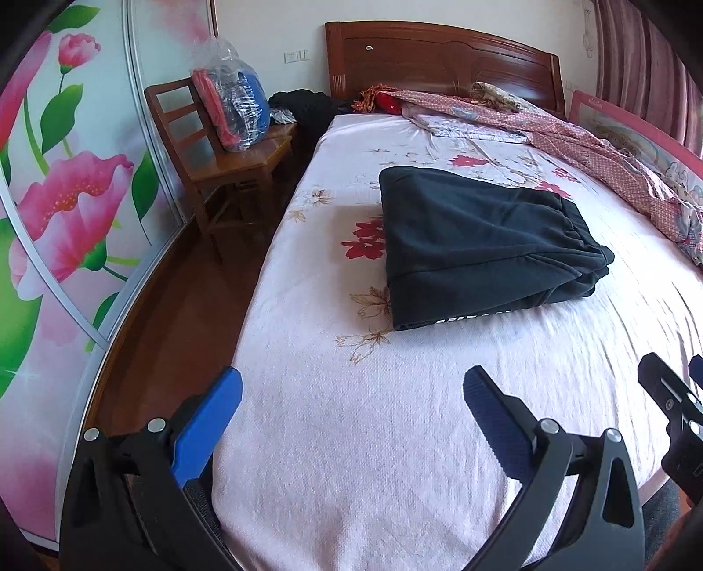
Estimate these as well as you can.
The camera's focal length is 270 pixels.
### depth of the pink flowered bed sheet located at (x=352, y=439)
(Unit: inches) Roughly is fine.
about 7 in

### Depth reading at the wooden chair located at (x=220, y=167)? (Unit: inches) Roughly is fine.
about 34 in

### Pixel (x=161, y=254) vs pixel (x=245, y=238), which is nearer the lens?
pixel (x=161, y=254)

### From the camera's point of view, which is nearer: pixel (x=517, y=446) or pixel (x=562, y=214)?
pixel (x=517, y=446)

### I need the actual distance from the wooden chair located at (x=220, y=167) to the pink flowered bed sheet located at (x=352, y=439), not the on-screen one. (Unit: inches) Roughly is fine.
about 41 in

